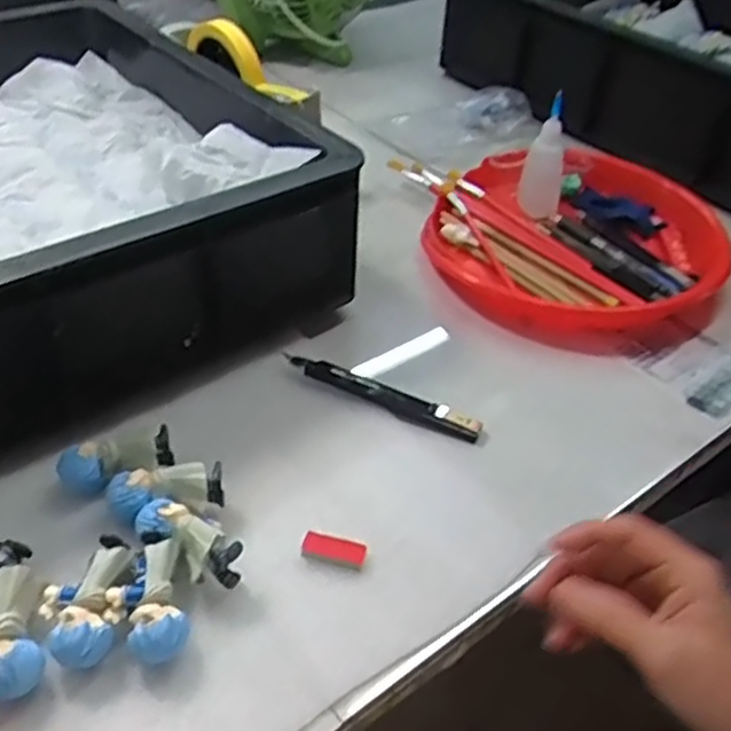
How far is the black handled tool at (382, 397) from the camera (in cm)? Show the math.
Edge pixels: (288, 361), (480, 433)
True span parallel to the image plane ≈ 13.5 cm
Span in the image = √((480 - 288)² + (433 - 361)²) = 205 px
Focal length ≈ 780 px
Depth = focal length · true span / span in the image = 780 · 13.5 / 205 = 51.4 cm
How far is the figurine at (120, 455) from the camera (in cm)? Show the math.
Edge pixels: (57, 476), (171, 448)
True span parallel to the image plane ≈ 6.6 cm
Span in the image = √((171 - 57)² + (476 - 448)²) = 117 px
Depth = focal length · true span / span in the image = 780 · 6.6 / 117 = 44.0 cm
